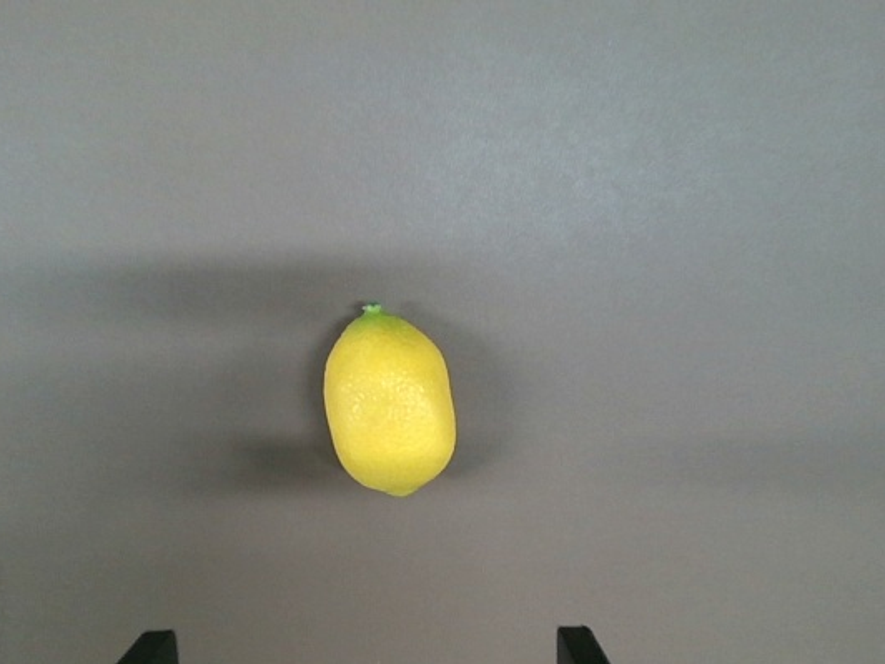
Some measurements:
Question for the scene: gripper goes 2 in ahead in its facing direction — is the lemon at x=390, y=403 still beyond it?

yep

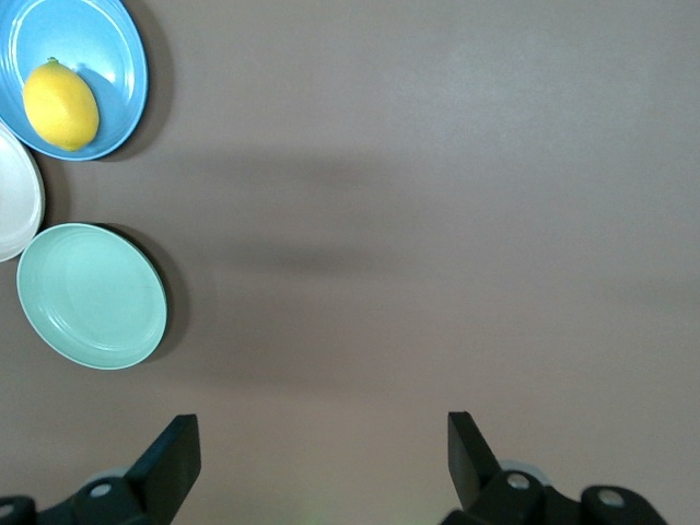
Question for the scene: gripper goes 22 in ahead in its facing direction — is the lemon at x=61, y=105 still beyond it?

nope

